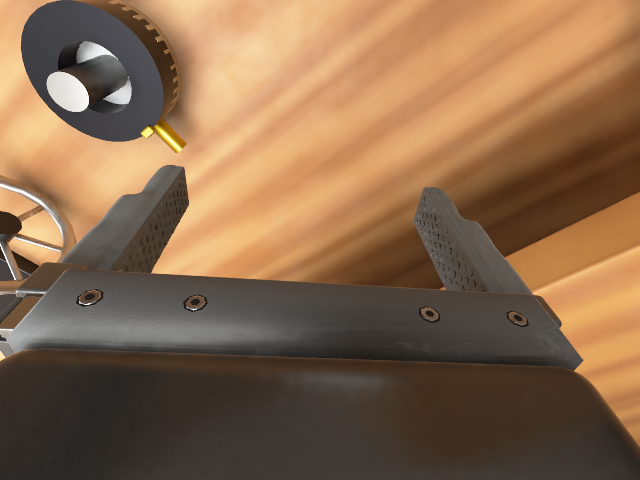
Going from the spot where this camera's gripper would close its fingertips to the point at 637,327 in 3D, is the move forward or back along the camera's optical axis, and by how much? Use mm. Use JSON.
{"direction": "forward", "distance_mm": 29}

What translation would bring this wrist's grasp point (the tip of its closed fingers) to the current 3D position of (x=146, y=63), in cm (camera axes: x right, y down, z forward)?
(-12.5, -11.2, 9.2)

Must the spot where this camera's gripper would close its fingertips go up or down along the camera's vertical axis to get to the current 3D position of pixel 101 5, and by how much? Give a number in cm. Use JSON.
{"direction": "up", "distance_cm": 14.5}

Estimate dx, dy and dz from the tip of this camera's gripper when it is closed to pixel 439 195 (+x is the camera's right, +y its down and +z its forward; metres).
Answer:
(0.061, 0.001, -0.009)

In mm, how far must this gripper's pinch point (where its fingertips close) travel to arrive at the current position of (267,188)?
224

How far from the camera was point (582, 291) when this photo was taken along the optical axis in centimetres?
17.1

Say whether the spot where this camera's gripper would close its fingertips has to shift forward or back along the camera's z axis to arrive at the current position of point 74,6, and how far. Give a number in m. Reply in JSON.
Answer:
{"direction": "forward", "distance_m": 0.070}

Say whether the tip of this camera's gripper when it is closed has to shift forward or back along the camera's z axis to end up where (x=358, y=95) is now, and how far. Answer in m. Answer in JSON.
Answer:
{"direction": "forward", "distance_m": 0.157}

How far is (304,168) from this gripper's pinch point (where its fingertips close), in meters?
0.209

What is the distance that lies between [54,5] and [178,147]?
121 millimetres

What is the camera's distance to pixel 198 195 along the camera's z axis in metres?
0.380

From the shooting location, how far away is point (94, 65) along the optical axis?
0.814 ft

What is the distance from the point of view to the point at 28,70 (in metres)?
0.255

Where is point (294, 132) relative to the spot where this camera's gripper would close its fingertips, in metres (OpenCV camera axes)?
(-0.019, -0.087, 0.177)

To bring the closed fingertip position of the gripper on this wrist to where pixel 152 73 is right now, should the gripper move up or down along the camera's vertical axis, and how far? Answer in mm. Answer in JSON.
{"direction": "up", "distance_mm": 107}

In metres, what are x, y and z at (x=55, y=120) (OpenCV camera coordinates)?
(-0.255, -0.115, 0.325)

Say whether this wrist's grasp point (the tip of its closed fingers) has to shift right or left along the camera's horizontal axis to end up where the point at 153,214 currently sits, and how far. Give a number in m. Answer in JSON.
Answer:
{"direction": "left", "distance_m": 0.053}

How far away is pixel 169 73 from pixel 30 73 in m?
0.099

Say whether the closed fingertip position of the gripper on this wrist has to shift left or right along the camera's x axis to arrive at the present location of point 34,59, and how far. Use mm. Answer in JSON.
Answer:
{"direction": "left", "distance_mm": 206}

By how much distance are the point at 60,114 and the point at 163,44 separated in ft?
0.334
